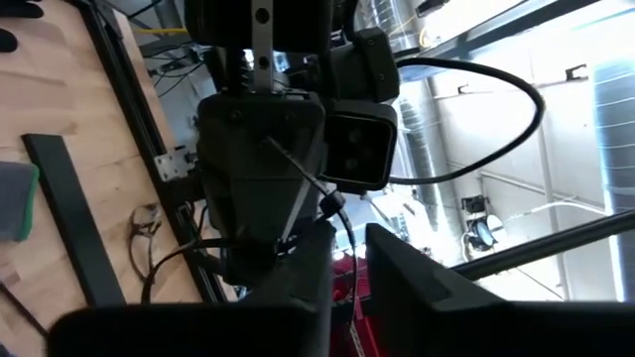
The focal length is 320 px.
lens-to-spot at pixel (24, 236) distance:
0.3 meters
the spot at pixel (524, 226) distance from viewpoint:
3.4 meters
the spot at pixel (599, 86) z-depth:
1.7 meters
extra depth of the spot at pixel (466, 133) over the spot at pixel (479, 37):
1.9 meters
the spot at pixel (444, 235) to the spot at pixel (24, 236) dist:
4.6 meters
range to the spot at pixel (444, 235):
4.4 meters
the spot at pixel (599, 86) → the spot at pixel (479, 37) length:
0.7 meters
